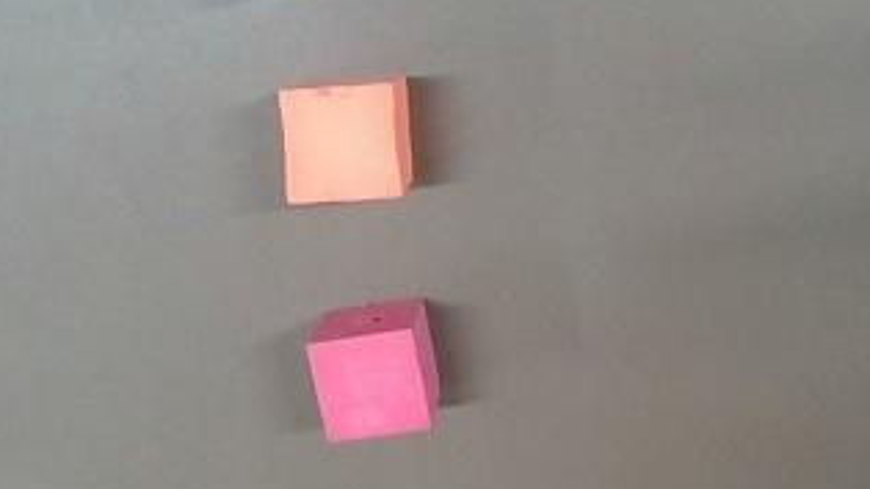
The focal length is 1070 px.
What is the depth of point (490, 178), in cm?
61.7
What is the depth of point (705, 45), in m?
0.595
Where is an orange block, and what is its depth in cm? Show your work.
Position in the image: (346, 131)
Edges: (286, 146), (409, 137)
Size in the image = √((409 − 286)² + (146 − 137)²) = 123 px
Physical size ≈ 6.5 cm
Depth = focal length × physical size / size in the image = 1070 × 6.5 / 123 = 56.5 cm
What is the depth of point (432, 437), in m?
0.655
